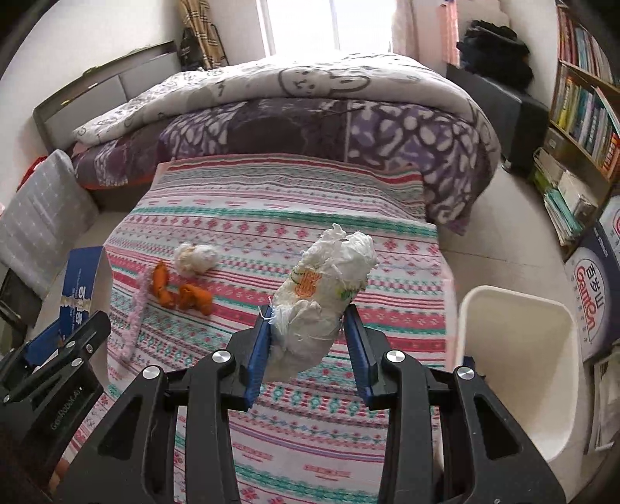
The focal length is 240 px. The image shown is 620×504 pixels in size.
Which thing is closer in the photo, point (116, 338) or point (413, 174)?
point (116, 338)

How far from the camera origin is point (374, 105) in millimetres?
392

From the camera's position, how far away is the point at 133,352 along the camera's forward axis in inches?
8.87

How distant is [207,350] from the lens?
22.8cm

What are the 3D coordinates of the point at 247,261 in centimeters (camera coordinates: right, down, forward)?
(-8.1, 1.0, 29.9)

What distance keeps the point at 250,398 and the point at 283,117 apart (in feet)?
1.597

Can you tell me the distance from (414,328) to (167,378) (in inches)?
8.78

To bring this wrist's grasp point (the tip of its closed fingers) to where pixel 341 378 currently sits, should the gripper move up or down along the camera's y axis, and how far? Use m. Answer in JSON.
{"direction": "down", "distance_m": 0.080}

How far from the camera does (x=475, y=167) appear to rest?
14.94 inches

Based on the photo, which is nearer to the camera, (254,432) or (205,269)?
(254,432)

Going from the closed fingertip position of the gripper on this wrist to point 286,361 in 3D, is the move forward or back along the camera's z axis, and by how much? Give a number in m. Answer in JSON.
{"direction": "back", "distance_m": 0.025}

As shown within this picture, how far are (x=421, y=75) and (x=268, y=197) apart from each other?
449 mm

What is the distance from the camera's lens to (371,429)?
16.5 cm

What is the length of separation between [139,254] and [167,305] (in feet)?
0.492

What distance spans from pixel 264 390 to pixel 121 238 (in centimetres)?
40.5

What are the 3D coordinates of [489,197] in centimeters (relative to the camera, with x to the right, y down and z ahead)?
(69.2, -21.8, 71.6)

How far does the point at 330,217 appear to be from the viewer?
1.027ft

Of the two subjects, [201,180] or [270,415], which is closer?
[270,415]

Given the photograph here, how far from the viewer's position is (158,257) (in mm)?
322

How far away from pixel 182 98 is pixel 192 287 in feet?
2.104

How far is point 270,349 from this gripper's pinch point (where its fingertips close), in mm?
33

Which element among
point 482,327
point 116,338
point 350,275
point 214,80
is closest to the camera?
point 350,275

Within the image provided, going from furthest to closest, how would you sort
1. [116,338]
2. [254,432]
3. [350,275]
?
[116,338], [254,432], [350,275]

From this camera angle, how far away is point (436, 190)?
0.379 meters

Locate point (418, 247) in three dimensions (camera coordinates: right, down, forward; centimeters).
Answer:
(13.7, -0.7, 28.1)

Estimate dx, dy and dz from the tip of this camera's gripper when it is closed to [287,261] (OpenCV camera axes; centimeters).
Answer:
(-2.8, -2.7, 16.1)

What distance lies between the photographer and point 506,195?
0.718 m
